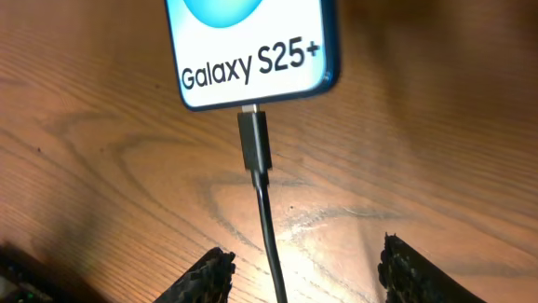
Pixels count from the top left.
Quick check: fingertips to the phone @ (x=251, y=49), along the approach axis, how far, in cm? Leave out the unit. 3.4
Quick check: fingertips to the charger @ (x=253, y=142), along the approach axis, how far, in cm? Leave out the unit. 3.2
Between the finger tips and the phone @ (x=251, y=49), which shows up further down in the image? The finger tips
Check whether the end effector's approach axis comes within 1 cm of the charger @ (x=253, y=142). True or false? False
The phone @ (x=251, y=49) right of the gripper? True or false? False
